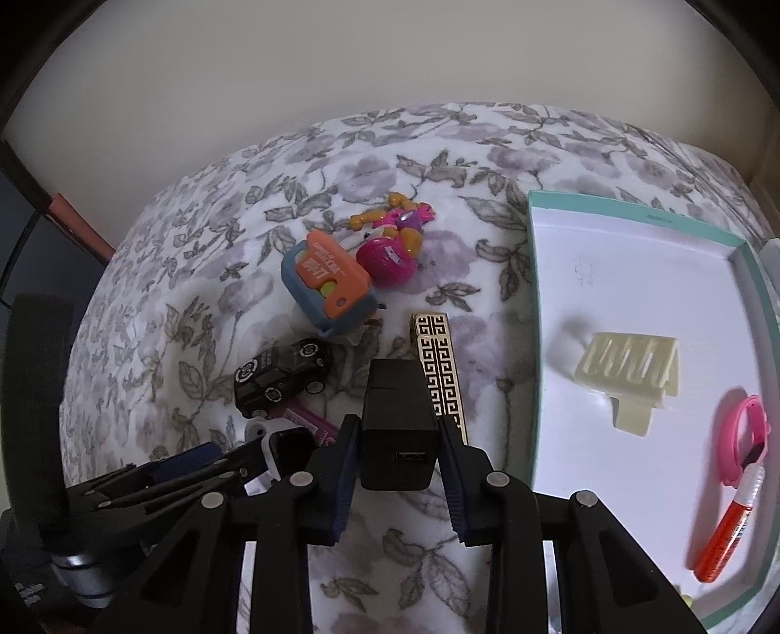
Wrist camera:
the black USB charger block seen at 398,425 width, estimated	2.8cm
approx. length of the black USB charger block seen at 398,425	5.9cm
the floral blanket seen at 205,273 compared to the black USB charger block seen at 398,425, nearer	The black USB charger block
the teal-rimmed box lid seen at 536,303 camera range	14.5cm
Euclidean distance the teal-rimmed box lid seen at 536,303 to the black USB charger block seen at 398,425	9.8cm
